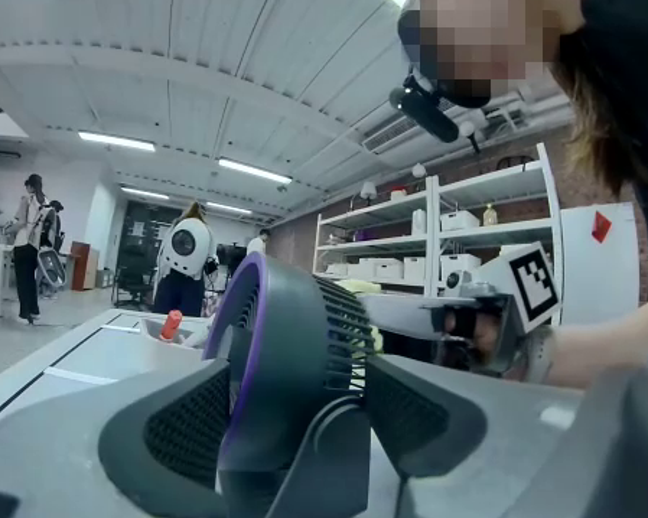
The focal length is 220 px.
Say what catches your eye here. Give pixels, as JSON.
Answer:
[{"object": "fan", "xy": [289, 339]}]

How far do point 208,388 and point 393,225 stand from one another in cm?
327.5

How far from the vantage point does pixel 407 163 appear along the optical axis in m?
2.86

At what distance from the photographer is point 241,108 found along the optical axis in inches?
90.68

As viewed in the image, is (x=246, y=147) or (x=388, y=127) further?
(x=246, y=147)

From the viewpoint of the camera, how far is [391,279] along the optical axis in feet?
7.45

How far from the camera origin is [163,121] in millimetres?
2356

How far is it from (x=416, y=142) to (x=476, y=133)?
0.69 m

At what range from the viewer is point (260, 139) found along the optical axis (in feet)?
9.77

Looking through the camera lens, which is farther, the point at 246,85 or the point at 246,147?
the point at 246,147

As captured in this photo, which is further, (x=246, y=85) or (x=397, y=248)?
(x=397, y=248)

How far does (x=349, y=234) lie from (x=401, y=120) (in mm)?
2052

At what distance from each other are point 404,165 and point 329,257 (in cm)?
195.9

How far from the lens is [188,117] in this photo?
2355mm

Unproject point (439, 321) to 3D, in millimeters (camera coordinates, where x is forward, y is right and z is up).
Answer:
(162, 92, -49)

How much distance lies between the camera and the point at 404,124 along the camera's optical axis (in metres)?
2.15

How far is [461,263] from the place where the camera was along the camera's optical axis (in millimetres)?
1678

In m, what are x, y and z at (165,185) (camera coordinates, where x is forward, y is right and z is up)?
(4.446, -3.929, 1.846)
